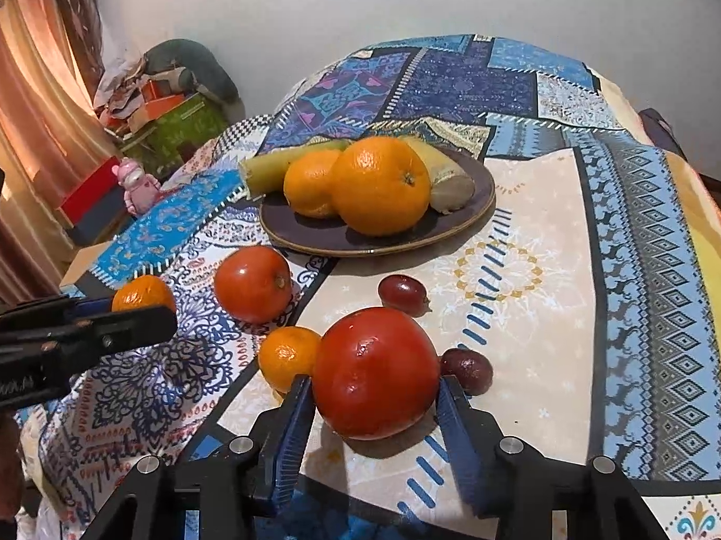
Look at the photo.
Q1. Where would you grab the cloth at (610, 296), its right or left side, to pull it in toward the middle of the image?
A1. Left

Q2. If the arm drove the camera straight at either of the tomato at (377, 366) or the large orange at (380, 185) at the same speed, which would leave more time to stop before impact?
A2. The large orange

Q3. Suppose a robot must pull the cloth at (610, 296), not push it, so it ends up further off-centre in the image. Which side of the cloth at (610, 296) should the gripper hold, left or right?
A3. Right

